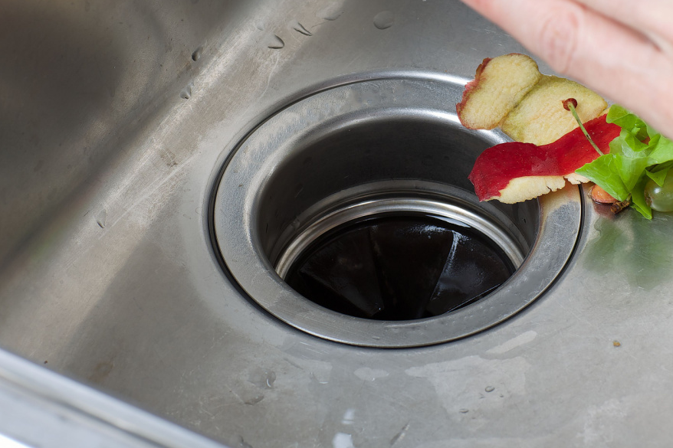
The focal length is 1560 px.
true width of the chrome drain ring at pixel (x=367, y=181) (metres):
0.116
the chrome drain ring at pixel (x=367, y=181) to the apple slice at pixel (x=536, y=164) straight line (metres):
0.071
